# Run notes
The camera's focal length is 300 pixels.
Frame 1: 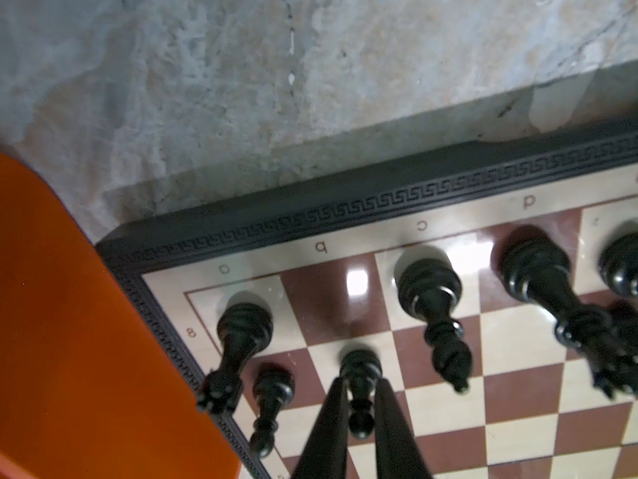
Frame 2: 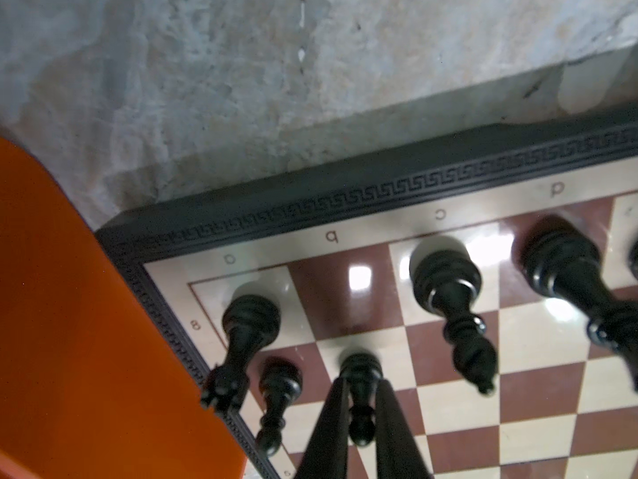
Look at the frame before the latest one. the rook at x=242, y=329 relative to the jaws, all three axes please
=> left: 3.6 centimeters, then up: 1.7 centimeters, then forward: 0.9 centimeters
